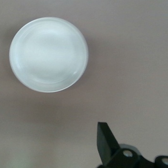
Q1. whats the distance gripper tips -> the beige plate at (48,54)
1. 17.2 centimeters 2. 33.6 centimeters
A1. 2

